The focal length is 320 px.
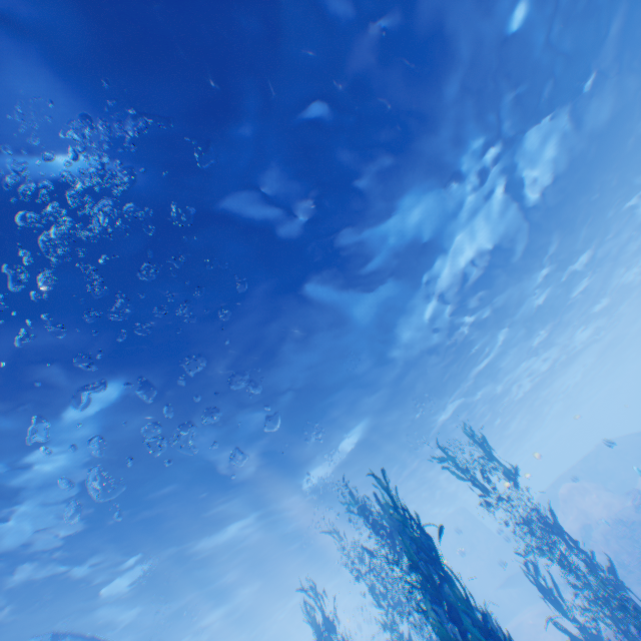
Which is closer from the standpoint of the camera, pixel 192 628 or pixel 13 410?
pixel 13 410

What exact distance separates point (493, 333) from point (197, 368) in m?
17.1

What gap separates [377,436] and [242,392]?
11065 mm

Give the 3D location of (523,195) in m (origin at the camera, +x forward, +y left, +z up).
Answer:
(12.93, -8.18, 5.03)

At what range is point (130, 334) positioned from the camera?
796 cm

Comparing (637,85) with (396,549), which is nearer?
(396,549)

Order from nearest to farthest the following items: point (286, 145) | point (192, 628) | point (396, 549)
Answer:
point (286, 145) → point (396, 549) → point (192, 628)

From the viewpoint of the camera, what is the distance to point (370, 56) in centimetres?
711

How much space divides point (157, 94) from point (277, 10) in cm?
270

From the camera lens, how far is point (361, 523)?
28469 millimetres

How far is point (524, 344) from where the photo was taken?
2322cm

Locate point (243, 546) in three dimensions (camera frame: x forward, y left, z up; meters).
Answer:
(18.62, 4.45, -13.12)

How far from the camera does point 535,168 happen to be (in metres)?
12.3

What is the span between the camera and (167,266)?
24.6 ft

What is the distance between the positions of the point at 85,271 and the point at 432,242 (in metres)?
10.5

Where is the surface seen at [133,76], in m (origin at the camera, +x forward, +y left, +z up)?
(5.43, 3.16, 4.13)

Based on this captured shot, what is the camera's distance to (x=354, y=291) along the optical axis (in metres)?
11.1

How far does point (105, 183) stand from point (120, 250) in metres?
1.35

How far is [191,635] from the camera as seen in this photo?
22828 millimetres

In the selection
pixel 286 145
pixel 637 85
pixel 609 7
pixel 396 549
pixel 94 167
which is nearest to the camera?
pixel 94 167

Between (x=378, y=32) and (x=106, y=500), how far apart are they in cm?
1544

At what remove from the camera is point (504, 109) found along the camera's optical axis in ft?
32.5
